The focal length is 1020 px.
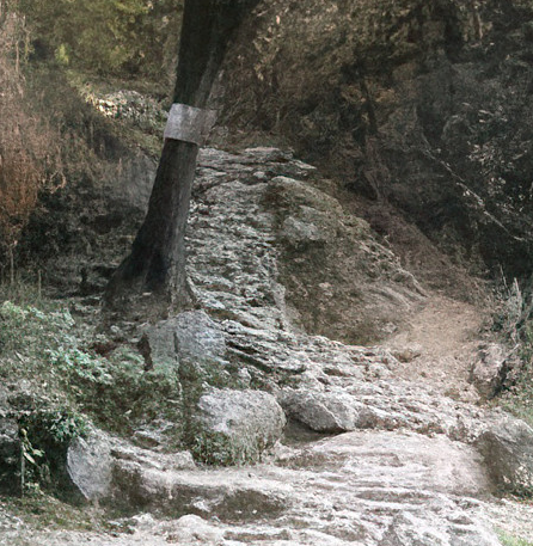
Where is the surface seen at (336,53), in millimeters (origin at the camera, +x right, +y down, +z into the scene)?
(993, -3104, 14439)

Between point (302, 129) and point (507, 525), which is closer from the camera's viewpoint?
point (507, 525)

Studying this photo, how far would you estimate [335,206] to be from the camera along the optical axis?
13371mm

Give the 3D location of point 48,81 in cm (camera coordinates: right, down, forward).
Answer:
(-230, -202, 1099)

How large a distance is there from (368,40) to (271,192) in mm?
2957

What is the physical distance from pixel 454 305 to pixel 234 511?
601 centimetres

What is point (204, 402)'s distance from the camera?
336 inches

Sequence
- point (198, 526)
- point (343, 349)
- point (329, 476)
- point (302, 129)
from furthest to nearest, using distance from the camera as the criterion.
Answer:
point (302, 129) > point (343, 349) > point (329, 476) > point (198, 526)

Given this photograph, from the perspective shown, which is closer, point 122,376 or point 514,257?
point 122,376

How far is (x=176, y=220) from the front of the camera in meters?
9.94

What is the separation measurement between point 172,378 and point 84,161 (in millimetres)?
3121

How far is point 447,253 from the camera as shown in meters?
13.3

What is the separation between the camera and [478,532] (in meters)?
5.79

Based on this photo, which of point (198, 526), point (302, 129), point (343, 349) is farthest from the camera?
point (302, 129)

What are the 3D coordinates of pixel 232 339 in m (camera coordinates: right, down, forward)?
(-0.33, 0.65, 9.95)

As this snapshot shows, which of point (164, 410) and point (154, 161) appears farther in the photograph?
point (154, 161)

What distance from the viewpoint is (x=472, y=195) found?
43.5ft

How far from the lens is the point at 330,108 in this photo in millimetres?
14279

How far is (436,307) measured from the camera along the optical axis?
41.4ft

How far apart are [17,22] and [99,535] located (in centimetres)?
507

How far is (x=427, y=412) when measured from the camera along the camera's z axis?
32.5 feet

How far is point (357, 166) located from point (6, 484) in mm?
8161

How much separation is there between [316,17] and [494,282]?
15.5ft
